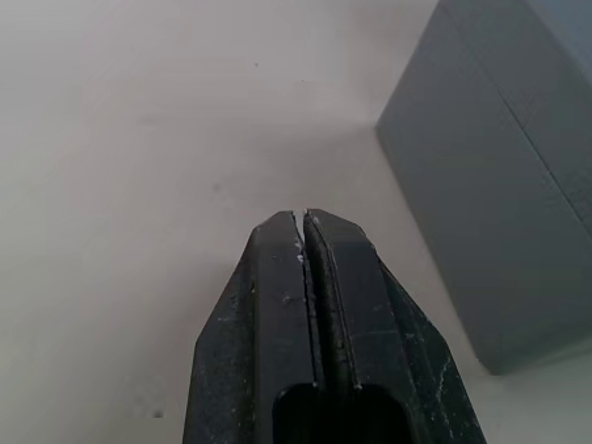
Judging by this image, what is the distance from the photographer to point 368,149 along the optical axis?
0.449 ft

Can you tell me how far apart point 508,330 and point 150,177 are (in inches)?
3.19

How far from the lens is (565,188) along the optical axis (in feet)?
0.292

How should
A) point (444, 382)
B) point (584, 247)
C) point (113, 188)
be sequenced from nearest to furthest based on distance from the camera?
point (444, 382)
point (584, 247)
point (113, 188)

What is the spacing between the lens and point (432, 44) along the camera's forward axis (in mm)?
115

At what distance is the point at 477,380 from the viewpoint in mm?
111

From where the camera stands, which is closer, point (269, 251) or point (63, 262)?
point (269, 251)

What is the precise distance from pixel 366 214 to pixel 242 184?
31 mm

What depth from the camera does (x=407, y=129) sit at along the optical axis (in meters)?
0.126

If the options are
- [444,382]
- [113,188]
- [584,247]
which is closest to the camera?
[444,382]

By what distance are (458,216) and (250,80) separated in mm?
65

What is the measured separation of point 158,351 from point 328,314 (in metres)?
0.044

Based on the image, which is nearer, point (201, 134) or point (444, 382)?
point (444, 382)

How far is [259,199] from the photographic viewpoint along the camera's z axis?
0.120 meters

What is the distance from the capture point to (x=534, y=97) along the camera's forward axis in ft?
0.304

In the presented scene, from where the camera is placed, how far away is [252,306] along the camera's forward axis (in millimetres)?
70

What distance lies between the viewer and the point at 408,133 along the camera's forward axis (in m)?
0.126

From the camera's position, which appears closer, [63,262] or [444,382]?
[444,382]

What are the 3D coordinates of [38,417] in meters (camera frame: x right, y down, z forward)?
(-0.044, 0.034, 0.088)

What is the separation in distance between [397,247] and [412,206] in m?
0.012

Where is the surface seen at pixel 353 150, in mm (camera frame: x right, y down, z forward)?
(15, -19, 135)

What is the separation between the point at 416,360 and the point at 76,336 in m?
0.064

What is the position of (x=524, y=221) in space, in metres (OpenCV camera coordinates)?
(0.042, 0.000, 0.098)
